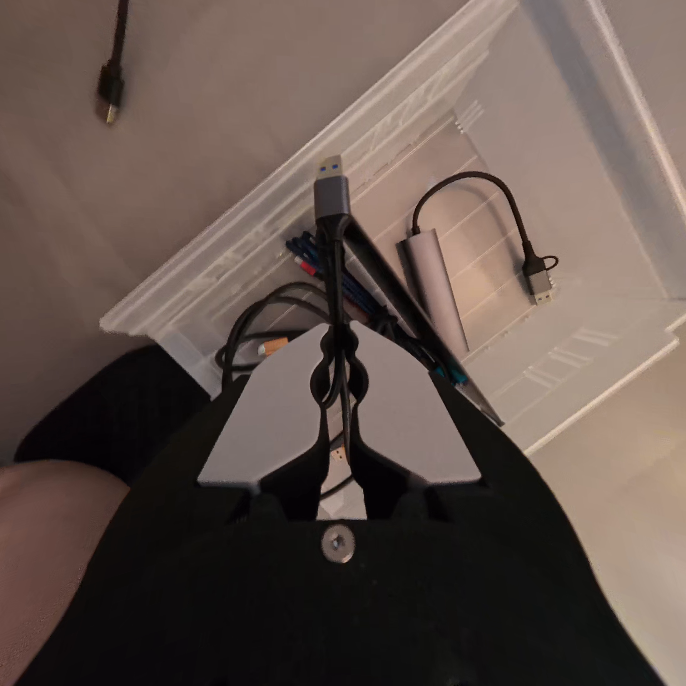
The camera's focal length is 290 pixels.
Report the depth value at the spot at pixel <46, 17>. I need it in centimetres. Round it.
Somewhere near 20 cm.
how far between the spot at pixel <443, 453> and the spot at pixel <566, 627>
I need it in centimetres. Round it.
It's about 3 cm.
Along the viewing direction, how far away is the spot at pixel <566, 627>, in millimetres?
Maybe 41 mm.
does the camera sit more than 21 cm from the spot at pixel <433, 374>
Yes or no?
no
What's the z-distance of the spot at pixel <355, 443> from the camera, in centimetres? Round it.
Close to 7 cm.
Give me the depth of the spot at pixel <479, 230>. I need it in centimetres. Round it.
25 cm, roughly.
